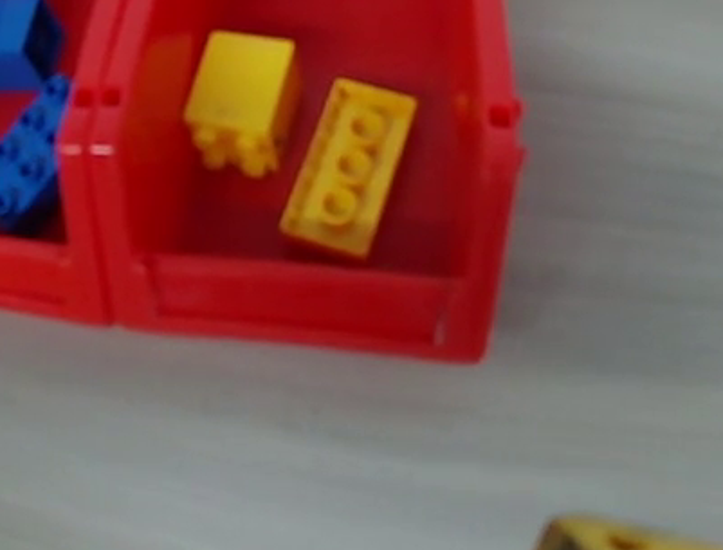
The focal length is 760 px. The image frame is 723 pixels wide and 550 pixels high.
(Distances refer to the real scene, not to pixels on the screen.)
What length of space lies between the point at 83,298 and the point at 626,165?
0.673 feet

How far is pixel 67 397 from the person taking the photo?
10.28 inches

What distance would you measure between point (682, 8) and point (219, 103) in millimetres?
212

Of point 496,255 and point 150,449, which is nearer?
point 496,255

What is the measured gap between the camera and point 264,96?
256 mm

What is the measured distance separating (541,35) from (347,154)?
0.104 metres

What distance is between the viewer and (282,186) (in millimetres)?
280

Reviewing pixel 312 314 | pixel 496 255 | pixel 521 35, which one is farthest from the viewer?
pixel 521 35

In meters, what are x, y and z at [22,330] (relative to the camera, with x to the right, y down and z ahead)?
(-0.129, 0.024, 0.270)

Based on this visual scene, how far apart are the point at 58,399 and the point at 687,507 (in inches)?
9.17

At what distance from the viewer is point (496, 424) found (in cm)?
25.3

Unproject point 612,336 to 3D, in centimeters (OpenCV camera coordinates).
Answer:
(9.1, 2.3, 26.0)

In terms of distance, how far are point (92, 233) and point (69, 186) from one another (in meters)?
0.016

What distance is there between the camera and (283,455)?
25.3 cm

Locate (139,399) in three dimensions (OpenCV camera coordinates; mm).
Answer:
(-78, 46, 261)

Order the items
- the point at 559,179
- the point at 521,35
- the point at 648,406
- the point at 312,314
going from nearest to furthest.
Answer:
the point at 312,314 → the point at 648,406 → the point at 559,179 → the point at 521,35

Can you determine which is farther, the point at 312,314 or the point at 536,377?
the point at 536,377

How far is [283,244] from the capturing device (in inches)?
10.78

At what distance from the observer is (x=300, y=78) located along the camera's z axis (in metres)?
0.282

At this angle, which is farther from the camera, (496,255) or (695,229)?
(695,229)

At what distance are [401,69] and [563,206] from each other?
85 mm

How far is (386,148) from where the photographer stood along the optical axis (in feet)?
0.895

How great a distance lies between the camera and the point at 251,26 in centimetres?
30.4
